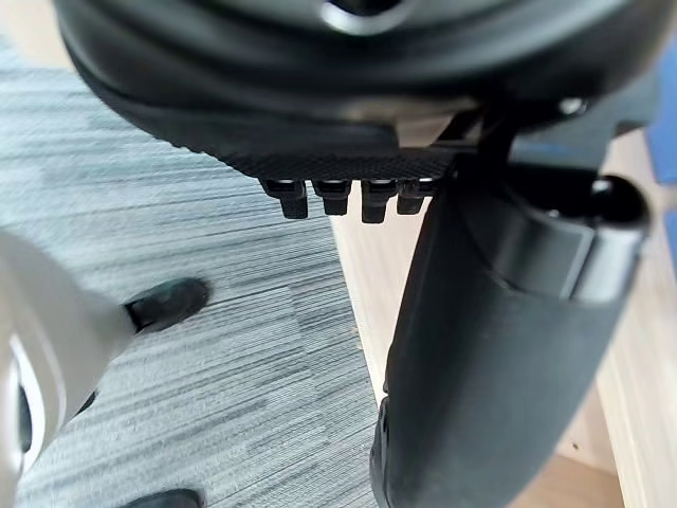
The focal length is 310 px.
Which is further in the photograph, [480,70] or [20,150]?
[20,150]

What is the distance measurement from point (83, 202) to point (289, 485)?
59.0 cm

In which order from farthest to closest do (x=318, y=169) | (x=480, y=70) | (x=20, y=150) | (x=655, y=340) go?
(x=20, y=150), (x=655, y=340), (x=318, y=169), (x=480, y=70)

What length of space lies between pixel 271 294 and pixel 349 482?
40.0cm

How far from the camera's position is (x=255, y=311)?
0.585 metres

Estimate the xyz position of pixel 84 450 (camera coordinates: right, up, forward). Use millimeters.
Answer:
(-401, -271, 469)

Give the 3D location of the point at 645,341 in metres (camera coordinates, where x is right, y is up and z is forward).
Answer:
(0.229, -0.057, 0.247)

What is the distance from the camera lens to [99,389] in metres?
0.484

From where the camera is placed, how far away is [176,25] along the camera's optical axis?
0.121 feet

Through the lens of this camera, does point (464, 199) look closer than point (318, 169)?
Yes

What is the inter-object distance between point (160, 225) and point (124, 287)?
0.113m

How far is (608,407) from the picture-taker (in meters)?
0.244

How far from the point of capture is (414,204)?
0.133m

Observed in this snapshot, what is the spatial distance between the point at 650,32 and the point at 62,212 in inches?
25.84

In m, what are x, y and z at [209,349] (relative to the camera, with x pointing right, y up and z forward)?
(-0.246, -0.140, 0.549)

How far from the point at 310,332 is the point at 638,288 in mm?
497

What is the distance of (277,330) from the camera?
1.963 feet

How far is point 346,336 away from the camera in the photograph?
0.653 m

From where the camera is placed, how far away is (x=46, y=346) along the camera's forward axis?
196 millimetres

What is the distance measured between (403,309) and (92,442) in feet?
2.062

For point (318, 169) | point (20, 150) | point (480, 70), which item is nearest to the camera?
point (480, 70)

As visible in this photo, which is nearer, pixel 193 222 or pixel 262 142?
pixel 262 142

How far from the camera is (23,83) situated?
1.564 feet
